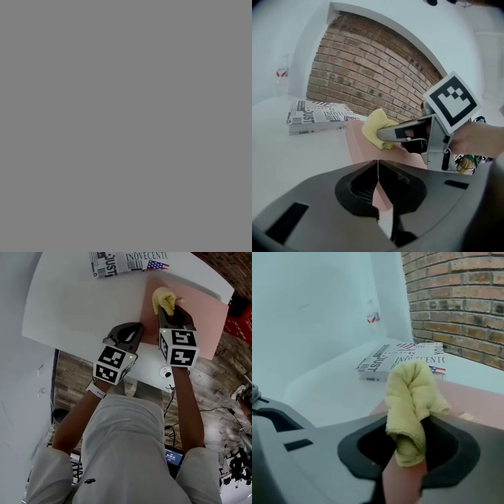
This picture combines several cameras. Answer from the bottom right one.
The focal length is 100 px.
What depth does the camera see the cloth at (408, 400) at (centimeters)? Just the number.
9.4

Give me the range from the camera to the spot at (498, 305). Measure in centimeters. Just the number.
14.6

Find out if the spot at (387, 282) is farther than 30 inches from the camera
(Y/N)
N.

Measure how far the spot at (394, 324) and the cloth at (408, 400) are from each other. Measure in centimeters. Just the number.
59.8

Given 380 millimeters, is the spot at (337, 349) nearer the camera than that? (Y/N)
N.

